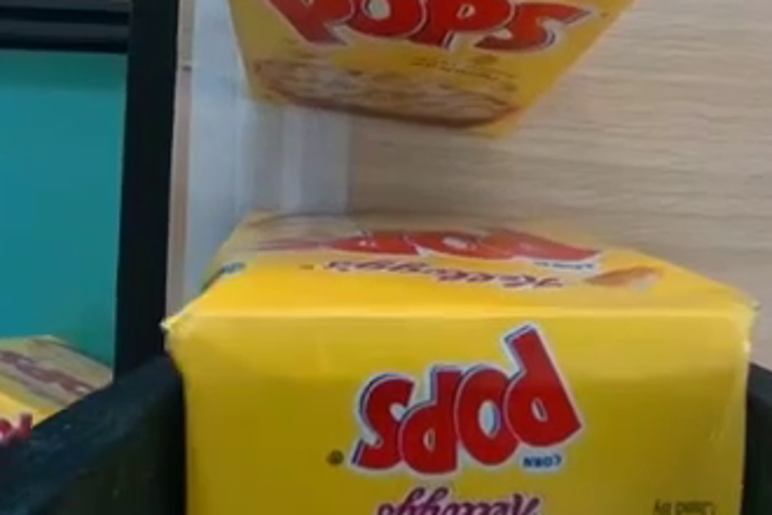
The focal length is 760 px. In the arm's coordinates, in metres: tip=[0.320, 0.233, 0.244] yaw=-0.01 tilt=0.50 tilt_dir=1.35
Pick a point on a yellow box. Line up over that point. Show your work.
Yellow box: at (466, 431)
Spot straight below the gripper: (446, 371)
Gap right in the image ≈ -0.004 m
Gap up in the image ≈ -0.005 m
Image right, in the arm's axes = (cos(yaw), sin(yaw)) = (cos(-0.01), sin(-0.01)) = (1.000, -0.010)
Image up, in the arm's axes = (-sin(yaw), cos(yaw)) = (0.010, 1.000)
Move = gap right * image right + gap up * image up = -0.004 * (1.000, -0.010) + (-0.005) * (0.010, 1.000) = (-0.004, -0.005) m
New position = tip + move = (0.320, 0.233) + (-0.004, -0.005) = (0.316, 0.228) m
Length of the move = sqrt((-0.004)^2 + (-0.005)^2) = 0.006 m
Lined up before moving (within 0.02 m)? 0.006 < 0.02, so yes
